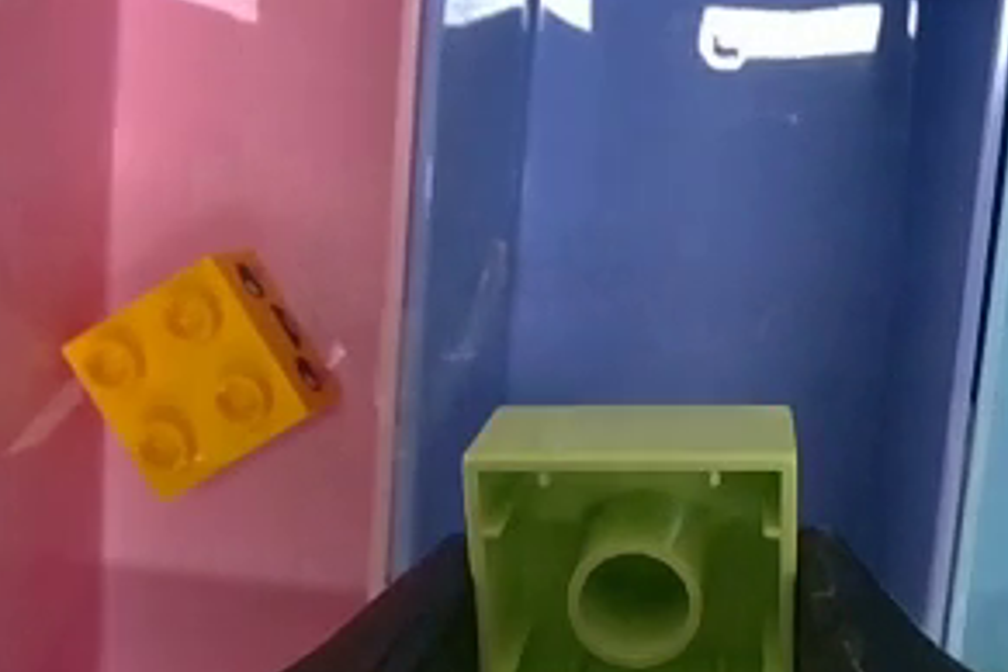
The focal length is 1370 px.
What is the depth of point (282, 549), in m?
0.25
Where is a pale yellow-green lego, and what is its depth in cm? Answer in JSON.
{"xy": [632, 535], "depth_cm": 12.7}
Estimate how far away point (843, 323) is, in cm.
24.4
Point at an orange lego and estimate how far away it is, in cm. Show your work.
Pixel: (199, 372)
Opposite edges: (154, 289), (255, 451)
Apparent size = sqrt((255 - 154)**2 + (451 - 289)**2) = 191 px
Actual size ~ 3.2 cm
Depth = focal length * actual size / apparent size = 1370 * 3.2 / 191 = 23.0 cm
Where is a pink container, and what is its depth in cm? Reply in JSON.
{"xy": [29, 32], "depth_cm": 21.2}
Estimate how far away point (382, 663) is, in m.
0.10
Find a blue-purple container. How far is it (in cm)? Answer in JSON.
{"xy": [722, 67], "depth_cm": 23.9}
